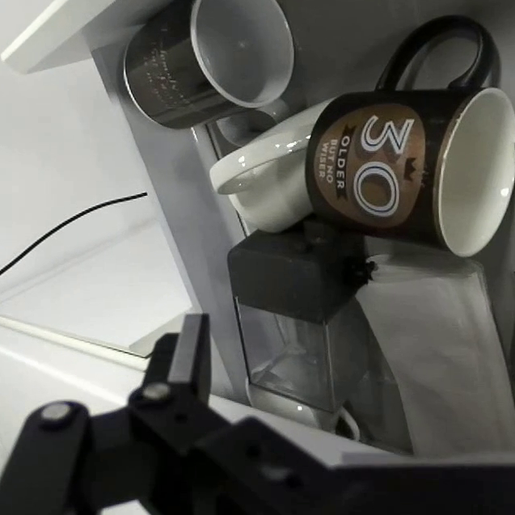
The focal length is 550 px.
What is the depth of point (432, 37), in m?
0.325
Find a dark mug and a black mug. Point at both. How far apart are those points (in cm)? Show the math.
Dark mug: pixel (410, 162), depth ≈ 27.9 cm
Black mug: pixel (209, 53), depth ≈ 37.0 cm
Difference across the image ≈ 14.0 cm
Depth difference = 37.0 - 27.9 = 9.1 cm
Total distance = sqrt(difference across the image^2 + depth difference^2) = sqrt(14.0^2 + 9.1^2) = 16.7 cm
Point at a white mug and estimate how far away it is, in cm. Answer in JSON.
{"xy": [259, 175], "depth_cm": 38.7}
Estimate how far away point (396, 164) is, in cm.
28.5
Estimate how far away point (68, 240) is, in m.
1.078
